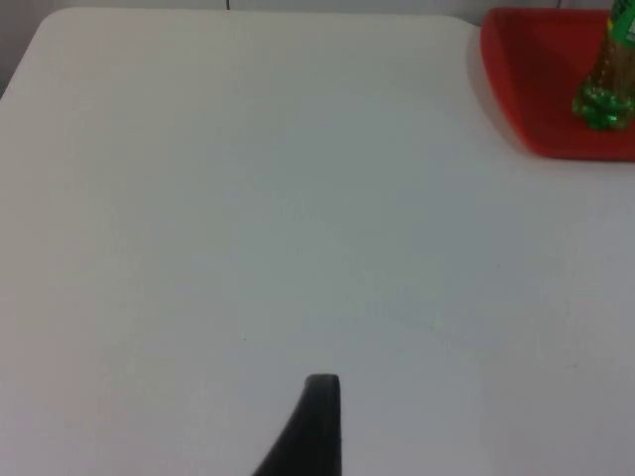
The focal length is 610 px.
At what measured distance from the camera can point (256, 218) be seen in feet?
1.737

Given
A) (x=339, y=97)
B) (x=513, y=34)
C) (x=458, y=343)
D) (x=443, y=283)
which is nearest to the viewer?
(x=458, y=343)

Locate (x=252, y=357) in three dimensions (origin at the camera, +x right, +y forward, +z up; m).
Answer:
(-0.050, 0.442, -0.079)

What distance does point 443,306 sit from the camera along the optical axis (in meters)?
0.475

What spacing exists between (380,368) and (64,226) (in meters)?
0.290

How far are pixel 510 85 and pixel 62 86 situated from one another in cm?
46.2

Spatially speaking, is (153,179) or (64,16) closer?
(153,179)

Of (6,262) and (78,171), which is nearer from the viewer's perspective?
(6,262)

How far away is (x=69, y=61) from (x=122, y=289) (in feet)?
1.076

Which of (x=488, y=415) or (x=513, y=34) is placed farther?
(x=513, y=34)

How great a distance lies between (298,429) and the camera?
91mm

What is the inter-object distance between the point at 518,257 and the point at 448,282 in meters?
0.067

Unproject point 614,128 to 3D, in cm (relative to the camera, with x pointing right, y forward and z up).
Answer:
(29.2, 61.1, 12.0)

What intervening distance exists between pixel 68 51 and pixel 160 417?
0.465 meters

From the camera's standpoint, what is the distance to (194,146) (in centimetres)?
58.8

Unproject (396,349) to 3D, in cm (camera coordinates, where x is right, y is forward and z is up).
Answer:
(5.5, 45.0, -7.4)

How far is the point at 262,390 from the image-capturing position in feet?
1.395

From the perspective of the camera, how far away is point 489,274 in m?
0.497

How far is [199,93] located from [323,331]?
0.319 meters

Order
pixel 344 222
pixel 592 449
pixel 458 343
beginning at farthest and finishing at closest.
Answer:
pixel 344 222 → pixel 458 343 → pixel 592 449

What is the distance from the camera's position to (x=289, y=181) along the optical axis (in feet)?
1.840

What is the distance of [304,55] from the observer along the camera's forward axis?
2.277 ft

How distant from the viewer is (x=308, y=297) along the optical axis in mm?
478
